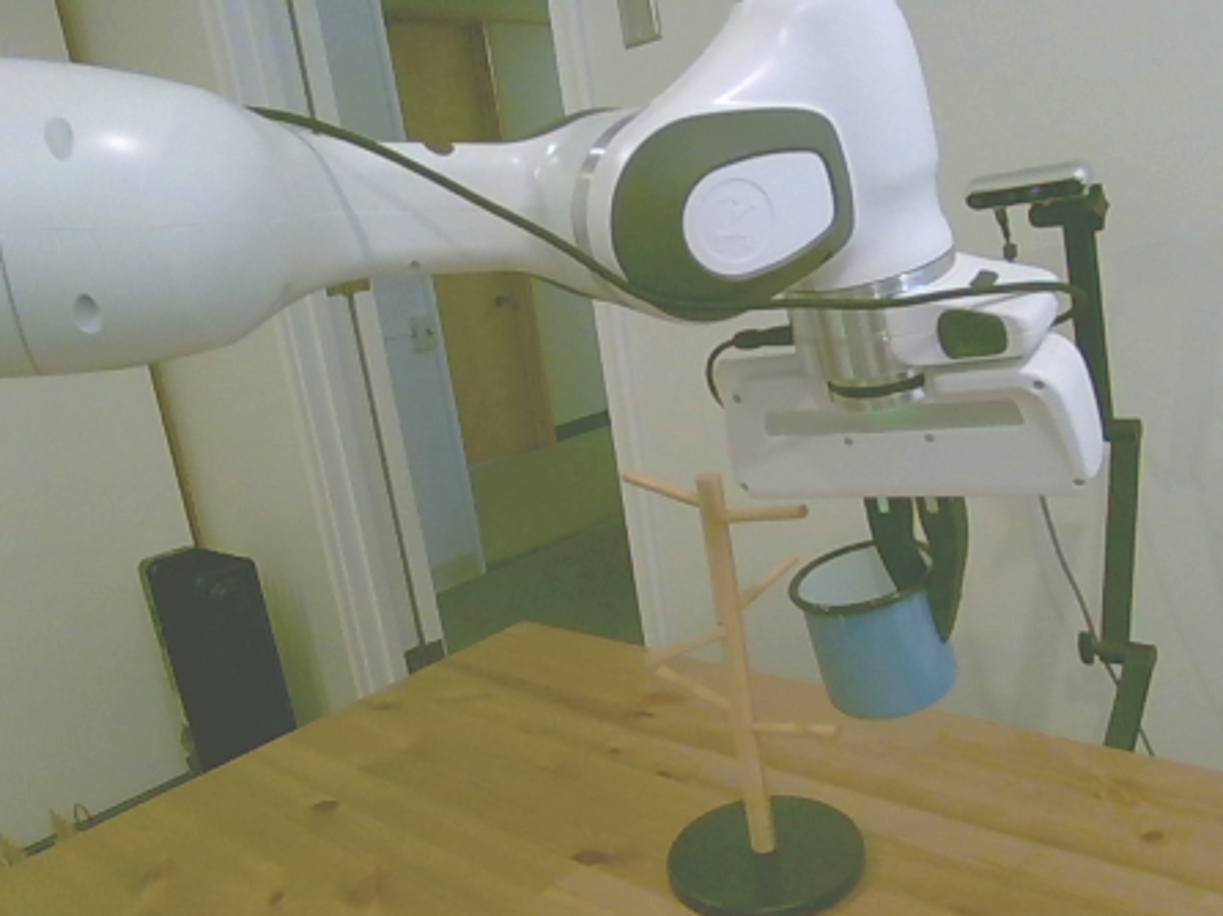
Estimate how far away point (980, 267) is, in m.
0.531
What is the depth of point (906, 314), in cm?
50.3
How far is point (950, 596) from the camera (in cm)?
60.2
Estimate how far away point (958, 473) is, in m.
0.553
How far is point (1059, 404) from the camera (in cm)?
50.4
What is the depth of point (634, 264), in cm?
45.3
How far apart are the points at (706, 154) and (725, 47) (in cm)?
6.4
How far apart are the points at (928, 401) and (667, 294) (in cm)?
16.0
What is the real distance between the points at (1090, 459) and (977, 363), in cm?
7.2
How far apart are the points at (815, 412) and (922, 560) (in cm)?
10.8
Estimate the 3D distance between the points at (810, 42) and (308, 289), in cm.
24.0
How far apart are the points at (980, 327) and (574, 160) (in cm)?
20.4
